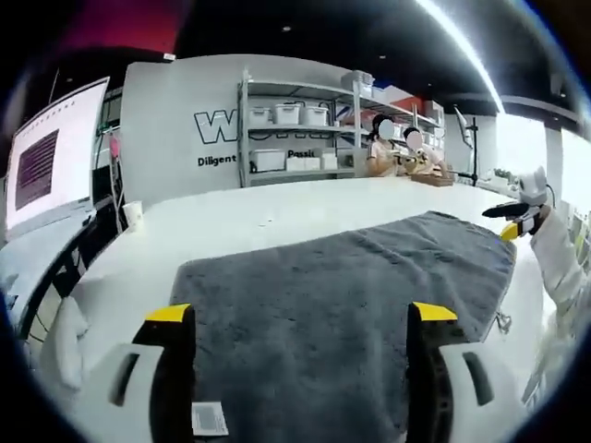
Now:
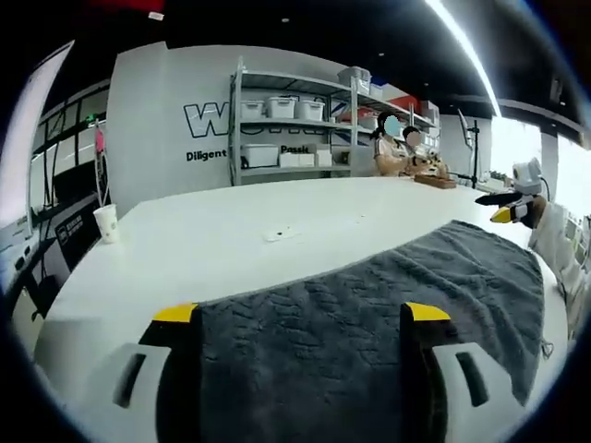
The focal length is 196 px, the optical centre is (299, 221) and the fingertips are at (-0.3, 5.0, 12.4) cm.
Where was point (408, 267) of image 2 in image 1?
[361, 241]
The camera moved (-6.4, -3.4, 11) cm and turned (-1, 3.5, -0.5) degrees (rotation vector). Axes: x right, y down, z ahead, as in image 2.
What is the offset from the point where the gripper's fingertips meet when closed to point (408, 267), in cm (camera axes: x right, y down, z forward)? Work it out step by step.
Same point in image 1: (361, 241)
Lens distortion: too large to triangulate
Estimated depth ≈ 24.8 cm
Right of the camera ≈ 16.0 cm
Down from the camera ≈ 6.7 cm
From the fingertips = (right, down, depth) - fingertips = (16.0, 6.7, 24.8) - (-0.3, 5.0, 12.4) = (16.3, 1.7, 12.4) cm
Between the fingers? no
